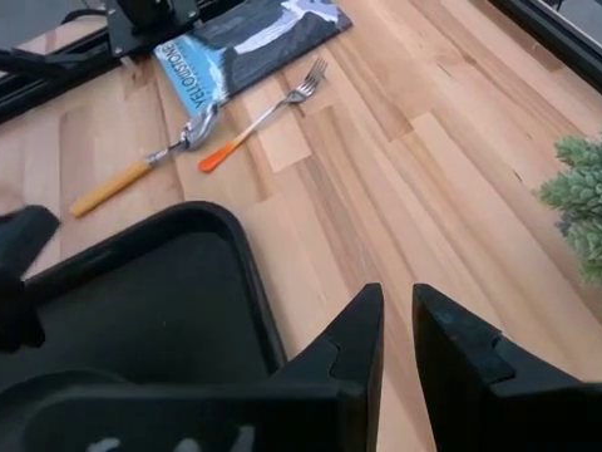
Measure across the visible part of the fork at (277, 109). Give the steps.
Actual size ≈ 17.3 cm
Edges: (206, 172), (325, 68)
Size in pixels = √((325 − 206)² + (172 − 68)²) = 158 px
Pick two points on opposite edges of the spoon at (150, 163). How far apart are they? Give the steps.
Actual size ≈ 18.1 cm
Edges: (79, 217), (217, 115)
Size in pixels = √((217 − 79)² + (217 − 115)²) = 172 px
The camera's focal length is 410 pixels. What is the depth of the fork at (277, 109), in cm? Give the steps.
Depth = focal length × actual size / size in pixels = 410 × 17.3 / 158 = 44.9 cm
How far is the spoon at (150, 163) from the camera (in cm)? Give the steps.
Depth = focal length × actual size / size in pixels = 410 × 18.1 / 172 = 43.1 cm
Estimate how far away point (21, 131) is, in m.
0.529
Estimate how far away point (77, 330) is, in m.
0.357
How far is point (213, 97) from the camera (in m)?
0.465
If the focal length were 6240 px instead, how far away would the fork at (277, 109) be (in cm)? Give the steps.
Depth = focal length × actual size / size in pixels = 6240 × 17.3 / 158 = 683.2 cm
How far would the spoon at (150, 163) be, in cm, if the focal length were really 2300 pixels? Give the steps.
Depth = focal length × actual size / size in pixels = 2300 × 18.1 / 172 = 242.0 cm
